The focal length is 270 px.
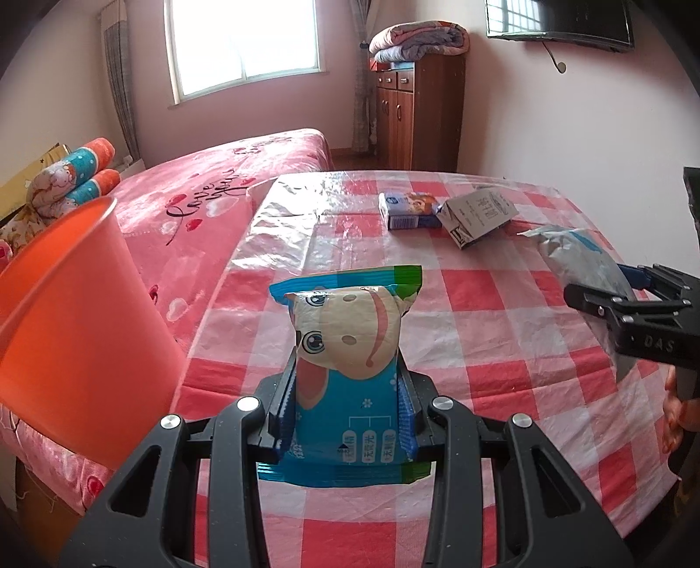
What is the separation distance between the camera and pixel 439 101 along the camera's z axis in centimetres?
114.7

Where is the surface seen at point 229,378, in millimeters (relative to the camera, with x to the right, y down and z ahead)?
(-91, 73, 187)

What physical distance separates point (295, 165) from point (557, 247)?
0.792 m

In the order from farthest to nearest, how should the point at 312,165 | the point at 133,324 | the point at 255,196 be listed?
the point at 312,165 > the point at 255,196 > the point at 133,324

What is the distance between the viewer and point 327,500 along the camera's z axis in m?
0.124

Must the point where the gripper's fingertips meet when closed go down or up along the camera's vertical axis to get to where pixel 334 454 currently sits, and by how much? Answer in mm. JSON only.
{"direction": "down", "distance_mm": 27}

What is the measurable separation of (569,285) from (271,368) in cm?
22.8

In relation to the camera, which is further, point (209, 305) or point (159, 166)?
point (159, 166)

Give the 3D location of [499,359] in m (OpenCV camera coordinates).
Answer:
(0.124, 0.060, 0.184)

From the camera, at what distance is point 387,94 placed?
1.529 m

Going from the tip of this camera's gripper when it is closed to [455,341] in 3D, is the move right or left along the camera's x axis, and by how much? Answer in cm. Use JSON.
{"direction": "right", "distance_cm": 8.9}

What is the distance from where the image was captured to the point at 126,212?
0.752 meters

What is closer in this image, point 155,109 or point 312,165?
point 312,165

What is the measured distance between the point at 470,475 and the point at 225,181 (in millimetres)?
907

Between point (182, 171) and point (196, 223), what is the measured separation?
728mm

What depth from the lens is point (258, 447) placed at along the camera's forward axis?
0.064 m

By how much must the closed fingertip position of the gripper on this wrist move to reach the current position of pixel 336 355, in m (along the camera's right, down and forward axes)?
(-0.003, -0.009, -0.034)

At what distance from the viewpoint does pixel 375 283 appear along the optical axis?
0.122 metres

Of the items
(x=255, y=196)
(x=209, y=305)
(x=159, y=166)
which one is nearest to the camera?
(x=209, y=305)

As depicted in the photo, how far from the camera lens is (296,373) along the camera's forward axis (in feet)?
0.313

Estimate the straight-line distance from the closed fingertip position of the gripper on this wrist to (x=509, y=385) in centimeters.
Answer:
13.7

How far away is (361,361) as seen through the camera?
9.5 centimetres

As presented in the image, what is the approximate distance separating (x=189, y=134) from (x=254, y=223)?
2.517 metres

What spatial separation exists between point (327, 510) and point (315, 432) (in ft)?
0.293

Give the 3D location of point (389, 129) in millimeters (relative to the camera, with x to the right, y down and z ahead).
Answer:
(310, -1122, 1677)

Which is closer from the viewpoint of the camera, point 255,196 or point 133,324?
point 133,324

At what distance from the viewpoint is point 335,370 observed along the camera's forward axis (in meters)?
0.095
